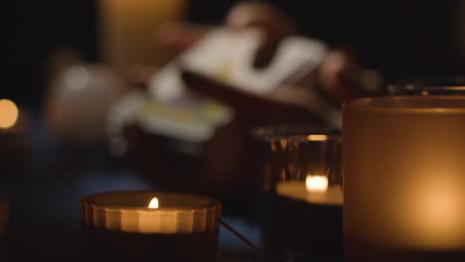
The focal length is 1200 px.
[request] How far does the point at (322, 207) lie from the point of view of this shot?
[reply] 764 mm.
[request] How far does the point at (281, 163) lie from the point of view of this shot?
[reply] 777 mm.
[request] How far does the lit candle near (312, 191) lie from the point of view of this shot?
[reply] 778 mm.
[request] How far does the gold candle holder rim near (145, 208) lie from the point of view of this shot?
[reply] 640 mm.
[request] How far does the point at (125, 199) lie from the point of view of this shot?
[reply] 685 mm.
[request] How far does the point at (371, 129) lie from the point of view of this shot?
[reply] 650 mm.
